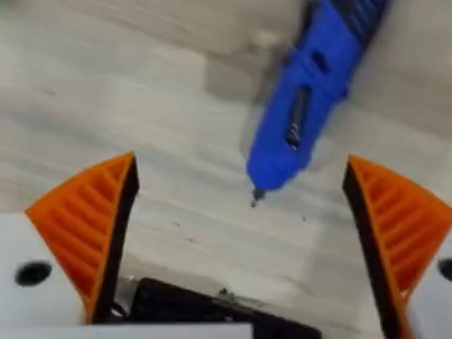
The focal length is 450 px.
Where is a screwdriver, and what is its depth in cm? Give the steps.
Pixel: (319, 78)
Edge pixels: (288, 55), (350, 84)
Span in the image = sqrt((350 - 288)^2 + (84 - 55)^2) = 68 px
Real span: about 4.8 cm
Depth = focal length * real span / span in the image = 450 * 4.8 / 68 = 31.8 cm
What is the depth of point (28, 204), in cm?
43.7
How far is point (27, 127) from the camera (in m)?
0.397
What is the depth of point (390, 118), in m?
0.360
